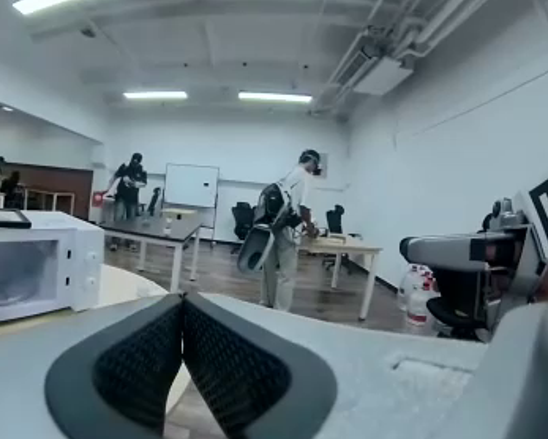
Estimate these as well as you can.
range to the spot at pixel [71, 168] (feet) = 13.7
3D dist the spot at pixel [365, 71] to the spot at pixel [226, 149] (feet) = 10.9
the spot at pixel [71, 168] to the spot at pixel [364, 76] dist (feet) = 20.7
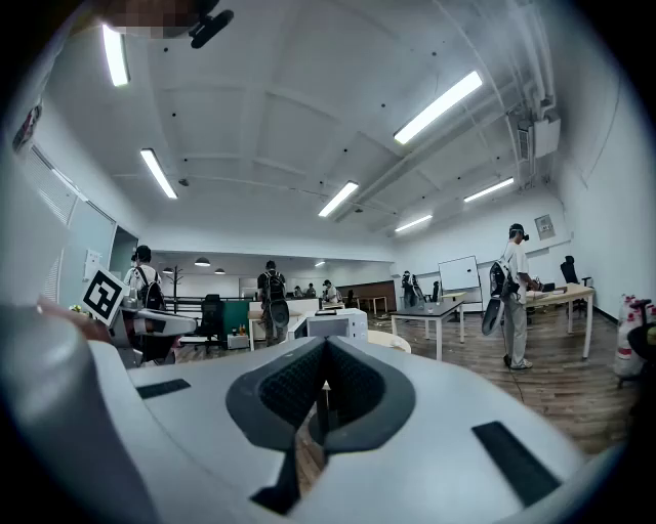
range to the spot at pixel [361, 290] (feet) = 21.3
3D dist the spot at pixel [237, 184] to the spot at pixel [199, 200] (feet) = 3.7
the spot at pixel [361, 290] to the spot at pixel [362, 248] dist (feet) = 6.5
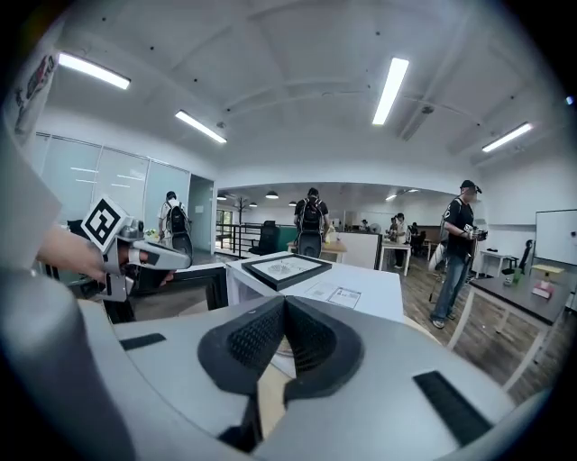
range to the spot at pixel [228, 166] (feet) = 12.9
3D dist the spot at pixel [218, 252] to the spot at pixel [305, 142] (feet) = 14.0
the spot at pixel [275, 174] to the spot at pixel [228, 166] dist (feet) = 5.6
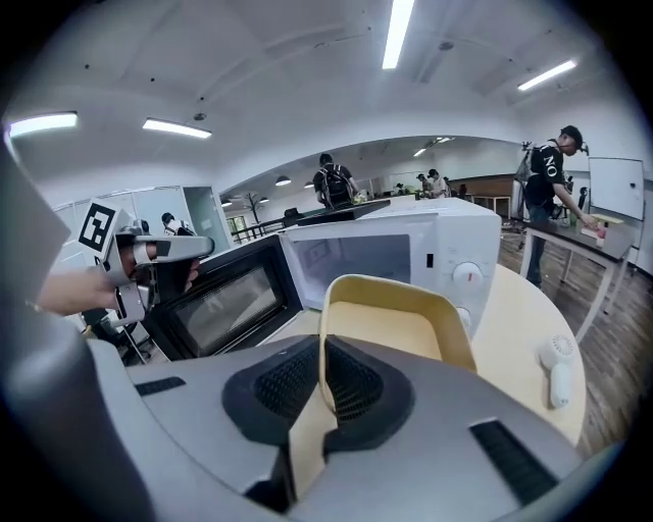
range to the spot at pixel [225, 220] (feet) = 12.4
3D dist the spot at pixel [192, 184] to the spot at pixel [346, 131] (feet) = 12.2
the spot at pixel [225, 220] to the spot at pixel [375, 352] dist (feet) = 15.7
